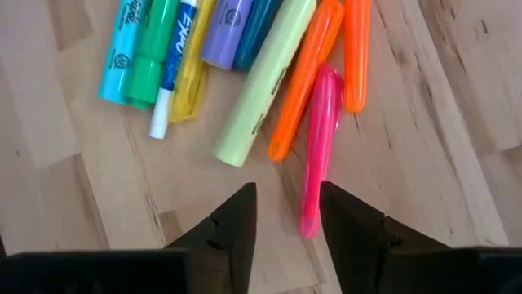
Right now, the pink marker is 4 centimetres from the gripper tips.
Seen from the wrist camera, the pale yellow-green highlighter sits off the gripper axis vertically, at 4 centimetres up.
The fingertips would come level with the pale yellow-green highlighter after a forward move of 4 centimetres.
Relative to the end effector, the pale yellow-green highlighter falls on the left.
